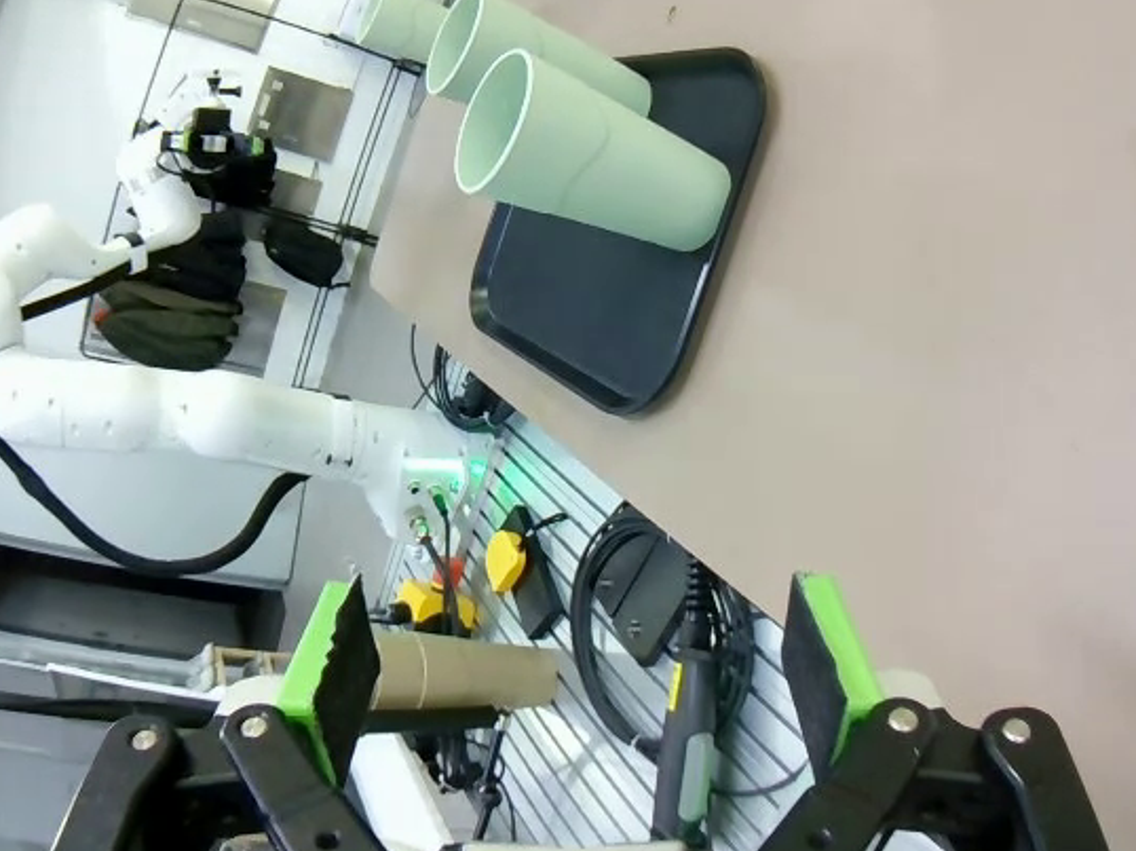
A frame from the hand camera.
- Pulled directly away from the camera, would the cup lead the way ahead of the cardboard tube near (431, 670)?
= no
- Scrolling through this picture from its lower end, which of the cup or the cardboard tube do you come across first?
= the cardboard tube
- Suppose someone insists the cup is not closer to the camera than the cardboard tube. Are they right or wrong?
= wrong
